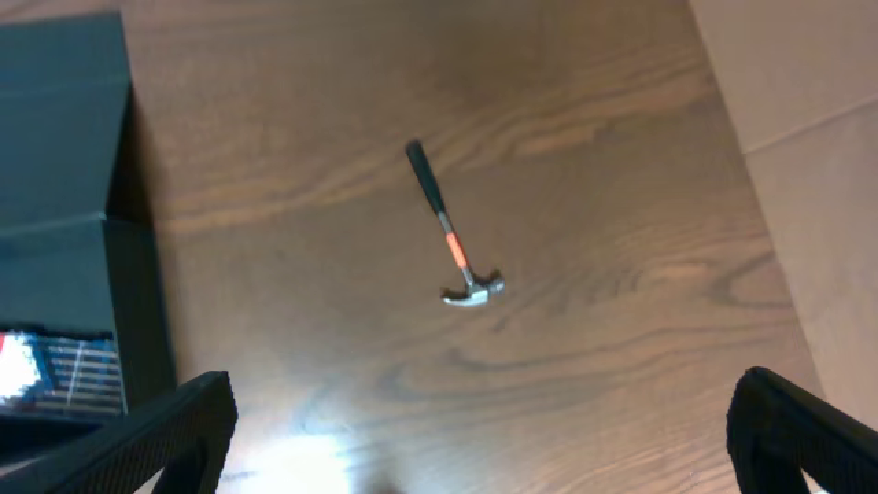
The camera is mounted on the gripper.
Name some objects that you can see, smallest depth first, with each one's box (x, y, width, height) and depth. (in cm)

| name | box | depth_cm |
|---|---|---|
| dark green box | [0, 14, 176, 396] | 43.2 |
| hammer | [406, 140, 99, 167] | 46.8 |

